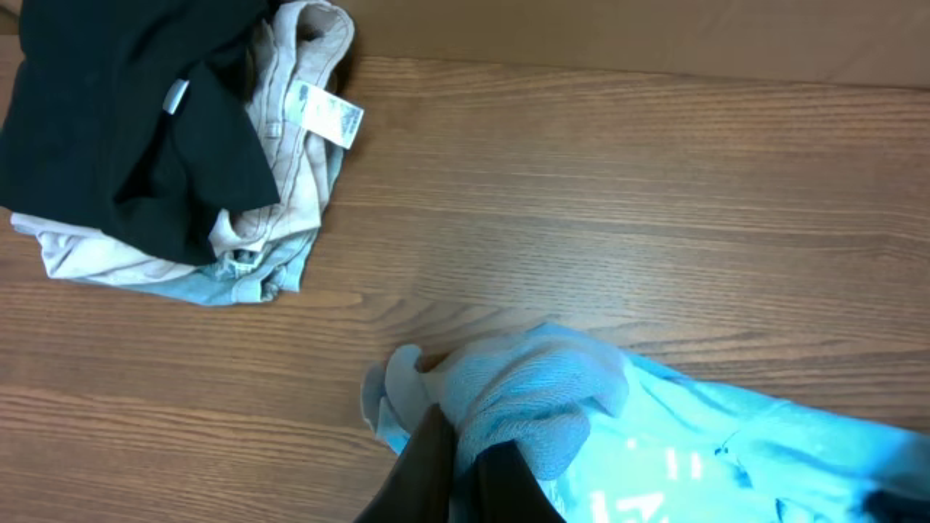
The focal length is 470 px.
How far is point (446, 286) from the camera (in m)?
0.451
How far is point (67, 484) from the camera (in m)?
0.430
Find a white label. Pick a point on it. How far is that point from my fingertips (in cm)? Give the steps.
Where the fingertips would meet: at (461, 429), depth ≈ 9.5 cm
White label: at (317, 109), depth ≈ 40.6 cm
Ahead = object depth − fingertip depth = 40.6 − 9.5 = 31.1 cm
Right of the fingertips ≈ -12.7 cm
Down from the fingertips ≈ -16.5 cm
Total distance = √(ahead² + right² + down²) = √(31.1² + (-12.7)² + (-16.5)²) = 37.4 cm
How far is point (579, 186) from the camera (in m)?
0.464
